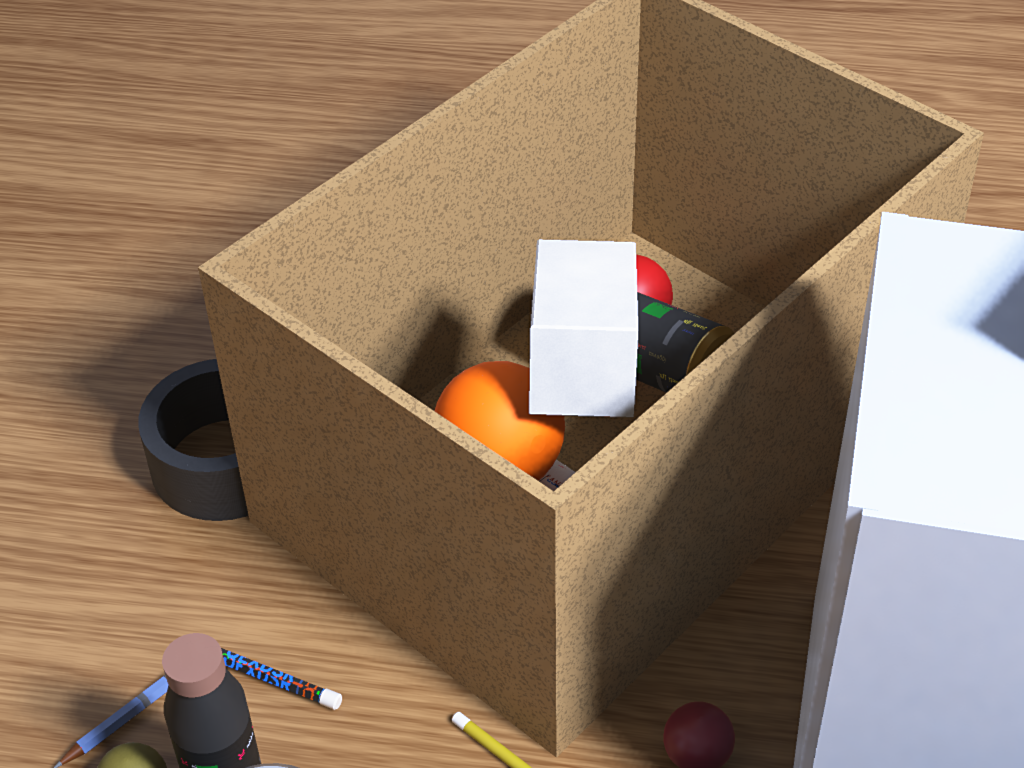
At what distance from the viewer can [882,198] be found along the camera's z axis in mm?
1093

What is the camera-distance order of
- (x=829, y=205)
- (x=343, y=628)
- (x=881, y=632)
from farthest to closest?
(x=829, y=205), (x=343, y=628), (x=881, y=632)

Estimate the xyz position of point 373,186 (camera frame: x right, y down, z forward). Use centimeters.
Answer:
(-8.1, -11.6, 102.2)

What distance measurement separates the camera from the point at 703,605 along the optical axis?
104.8 cm

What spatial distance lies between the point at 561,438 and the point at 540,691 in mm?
143

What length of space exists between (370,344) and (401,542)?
17.6 cm

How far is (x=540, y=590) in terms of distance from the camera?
88.4 centimetres

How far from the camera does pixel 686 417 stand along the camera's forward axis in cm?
89.1

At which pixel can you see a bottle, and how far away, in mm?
(206, 707), 880 mm

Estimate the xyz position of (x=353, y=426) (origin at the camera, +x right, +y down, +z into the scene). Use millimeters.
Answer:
(-85, 23, 928)

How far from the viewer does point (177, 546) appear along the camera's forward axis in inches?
43.21

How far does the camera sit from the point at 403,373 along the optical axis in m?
1.146

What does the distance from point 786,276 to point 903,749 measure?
1.474 ft

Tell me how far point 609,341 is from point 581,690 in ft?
0.648

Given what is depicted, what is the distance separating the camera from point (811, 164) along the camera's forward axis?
44.07 inches

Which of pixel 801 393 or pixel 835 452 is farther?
pixel 835 452

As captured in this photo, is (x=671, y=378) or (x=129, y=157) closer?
(x=671, y=378)

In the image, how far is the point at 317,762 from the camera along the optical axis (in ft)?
3.239
